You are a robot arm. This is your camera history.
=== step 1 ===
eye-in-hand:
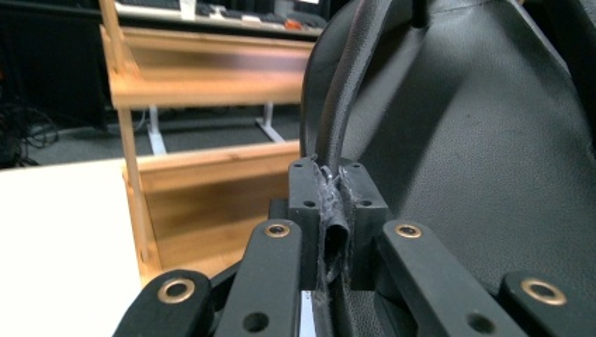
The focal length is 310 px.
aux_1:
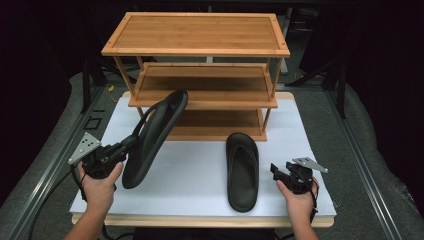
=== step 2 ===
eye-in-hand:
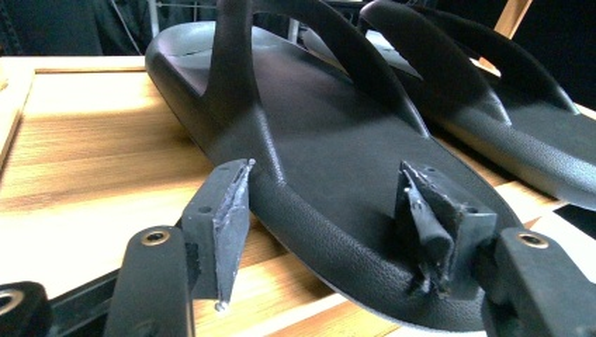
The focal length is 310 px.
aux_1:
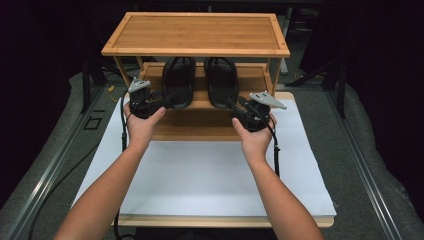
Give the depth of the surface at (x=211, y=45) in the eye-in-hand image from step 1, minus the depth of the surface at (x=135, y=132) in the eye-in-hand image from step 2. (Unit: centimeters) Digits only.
18.6

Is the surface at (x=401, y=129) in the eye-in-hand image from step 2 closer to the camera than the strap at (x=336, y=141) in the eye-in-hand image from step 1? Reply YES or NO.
NO

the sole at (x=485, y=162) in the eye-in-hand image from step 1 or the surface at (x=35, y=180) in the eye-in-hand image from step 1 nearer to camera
sole at (x=485, y=162) in the eye-in-hand image from step 1

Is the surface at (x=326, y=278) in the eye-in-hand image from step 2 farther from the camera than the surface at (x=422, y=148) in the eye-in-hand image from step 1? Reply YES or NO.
NO

